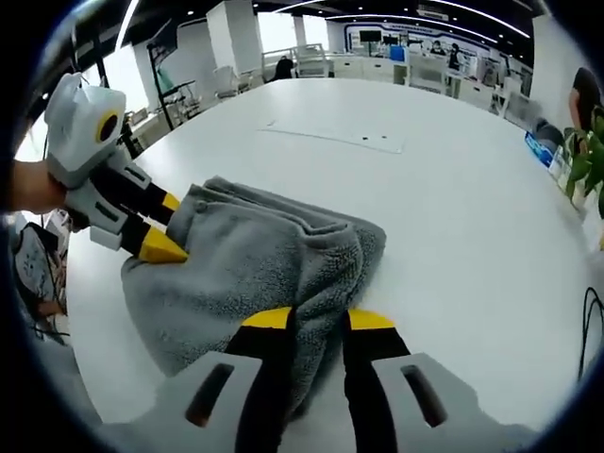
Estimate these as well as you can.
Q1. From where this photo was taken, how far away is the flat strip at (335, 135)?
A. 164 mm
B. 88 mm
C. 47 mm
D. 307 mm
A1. D

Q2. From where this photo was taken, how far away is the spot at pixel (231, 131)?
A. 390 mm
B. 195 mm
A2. A

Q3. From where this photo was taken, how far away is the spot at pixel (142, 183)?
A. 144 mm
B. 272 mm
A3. A

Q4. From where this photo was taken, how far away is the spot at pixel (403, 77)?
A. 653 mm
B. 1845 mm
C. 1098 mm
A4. B

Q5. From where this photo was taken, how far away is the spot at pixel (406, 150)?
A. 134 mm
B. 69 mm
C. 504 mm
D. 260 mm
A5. D

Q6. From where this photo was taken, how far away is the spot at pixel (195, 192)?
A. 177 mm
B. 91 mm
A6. A

